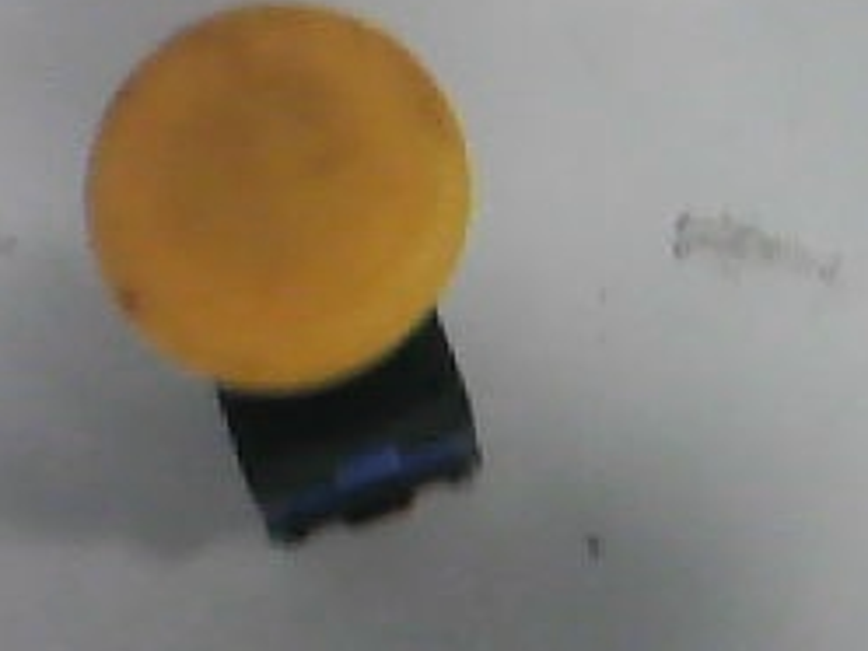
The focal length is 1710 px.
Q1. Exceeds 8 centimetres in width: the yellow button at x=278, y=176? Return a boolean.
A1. false

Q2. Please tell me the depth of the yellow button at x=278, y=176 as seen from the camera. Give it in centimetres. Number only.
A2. 16

